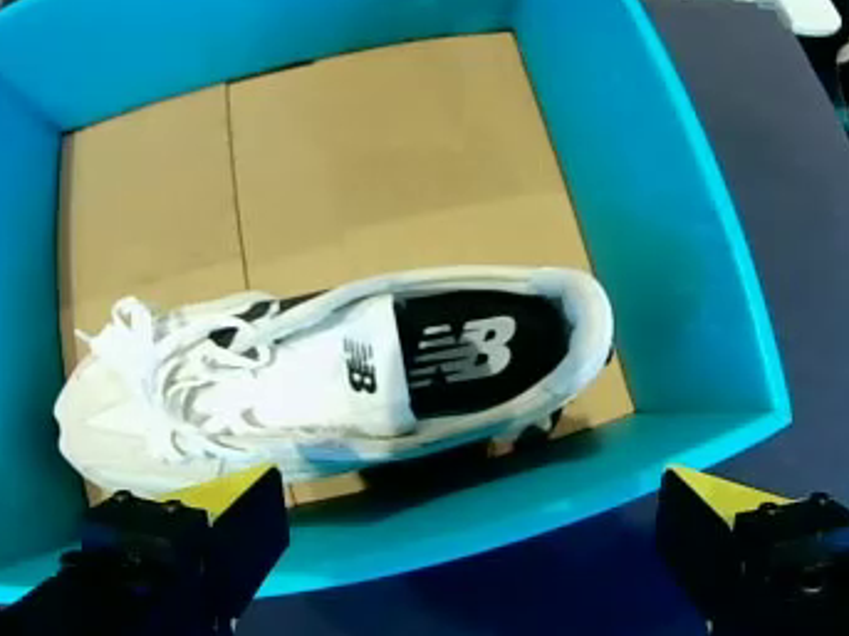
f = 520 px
larger camera distance the shoebox at [199, 11] or the tongue = the shoebox
width (the shoe) = 70 mm
distance from camera to the shoe = 187 mm
line length the shoe at [397, 367] to the shoebox at [199, 11] = 241 mm
